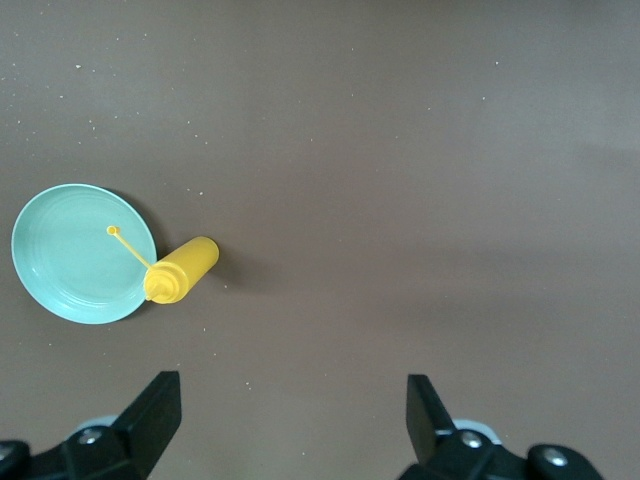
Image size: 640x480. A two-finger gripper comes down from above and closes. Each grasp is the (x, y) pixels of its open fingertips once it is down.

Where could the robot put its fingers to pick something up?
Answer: [[153, 253], [193, 300]]

